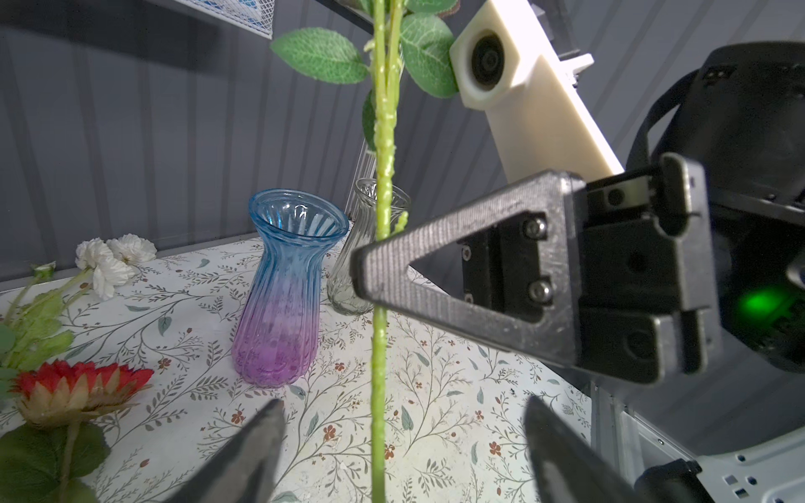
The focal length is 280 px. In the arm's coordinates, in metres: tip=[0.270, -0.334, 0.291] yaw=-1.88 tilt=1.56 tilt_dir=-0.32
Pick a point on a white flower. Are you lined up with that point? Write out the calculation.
White flower: at (109, 260)
Going straight down, the gripper lands: below the picture
Gap right in the picture ≈ -0.311 m
Gap up in the picture ≈ 0.246 m
Picture right, in the arm's axes = (cos(yaw), sin(yaw)) = (cos(-1.88), sin(-1.88)) = (-0.304, -0.953)
Picture up, in the arm's axes = (-sin(yaw), cos(yaw)) = (0.953, -0.304)
Move = gap right × picture right + gap up × picture up = -0.311 × (-0.304, -0.953) + 0.246 × (0.953, -0.304) = (0.329, 0.222) m
Goal = tip + move = (0.270, -0.334) + (0.329, 0.222) = (0.599, -0.112) m
Length of the move = √(0.329² + 0.222²) = 0.397 m
Lined up (within 0.02 m)? 0.397 ≥ 0.02, so no
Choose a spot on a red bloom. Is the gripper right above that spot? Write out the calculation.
Red bloom: at (78, 382)
Going straight down, the gripper lands: below the picture
Gap right in the picture ≈ -0.227 m
Gap up in the picture ≈ 0.112 m
Picture right, in the arm's axes = (cos(yaw), sin(yaw)) = (cos(-1.88), sin(-1.88)) = (-0.304, -0.953)
Picture up, in the arm's axes = (-sin(yaw), cos(yaw)) = (0.953, -0.304)
Move = gap right × picture right + gap up × picture up = -0.227 × (-0.304, -0.953) + 0.112 × (0.953, -0.304) = (0.176, 0.182) m
Goal = tip + move = (0.270, -0.334) + (0.176, 0.182) = (0.446, -0.152) m
Length of the move = √(0.176² + 0.182²) = 0.253 m
Lined up (within 0.02 m)? 0.253 ≥ 0.02, so no
